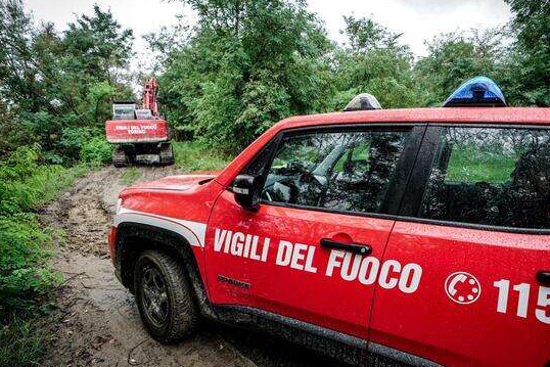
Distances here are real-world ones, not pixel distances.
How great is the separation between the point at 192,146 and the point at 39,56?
1270cm

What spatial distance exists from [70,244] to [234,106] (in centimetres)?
721

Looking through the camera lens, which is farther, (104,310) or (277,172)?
(104,310)

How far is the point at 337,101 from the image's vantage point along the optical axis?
626 inches

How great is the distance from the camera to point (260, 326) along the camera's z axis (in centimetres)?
199

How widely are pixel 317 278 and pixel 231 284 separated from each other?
0.71 m

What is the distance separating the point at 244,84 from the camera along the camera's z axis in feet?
35.0

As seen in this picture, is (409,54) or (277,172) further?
(409,54)

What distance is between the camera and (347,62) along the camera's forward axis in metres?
19.5

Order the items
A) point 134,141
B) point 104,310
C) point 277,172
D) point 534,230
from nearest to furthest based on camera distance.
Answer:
point 534,230 < point 277,172 < point 104,310 < point 134,141

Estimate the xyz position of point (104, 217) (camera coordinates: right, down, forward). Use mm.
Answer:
(-3462, 708, 6495)

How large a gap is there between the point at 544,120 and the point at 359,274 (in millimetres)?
1130

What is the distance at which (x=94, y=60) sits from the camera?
3072cm

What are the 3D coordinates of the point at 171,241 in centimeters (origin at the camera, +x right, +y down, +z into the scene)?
(-78, 45, 236)

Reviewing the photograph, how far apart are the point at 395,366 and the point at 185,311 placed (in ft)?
5.33

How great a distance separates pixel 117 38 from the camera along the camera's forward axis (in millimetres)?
34787

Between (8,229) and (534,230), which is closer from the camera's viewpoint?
(534,230)

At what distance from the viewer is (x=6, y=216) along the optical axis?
4.72m

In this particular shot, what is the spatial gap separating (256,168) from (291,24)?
9726mm

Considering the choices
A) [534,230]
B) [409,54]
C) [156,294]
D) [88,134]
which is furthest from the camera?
[409,54]

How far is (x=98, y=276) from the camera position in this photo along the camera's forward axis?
3850mm

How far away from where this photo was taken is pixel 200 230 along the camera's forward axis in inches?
85.9

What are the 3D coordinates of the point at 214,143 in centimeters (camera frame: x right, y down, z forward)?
(-240, -161, 1247)
